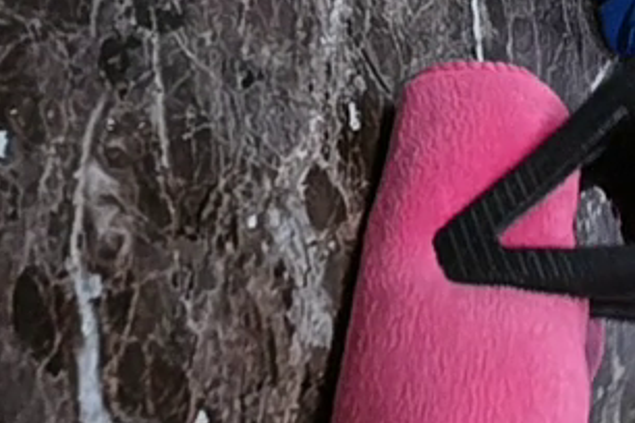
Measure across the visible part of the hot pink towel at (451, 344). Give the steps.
Actual span ~ 6.1 cm
Opposite edges: (349, 331), (593, 364)
Apparent span = sqrt((593 - 349)**2 + (364 - 331)**2) = 246 px
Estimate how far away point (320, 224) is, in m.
0.184
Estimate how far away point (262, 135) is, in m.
0.171
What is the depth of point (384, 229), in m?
0.181
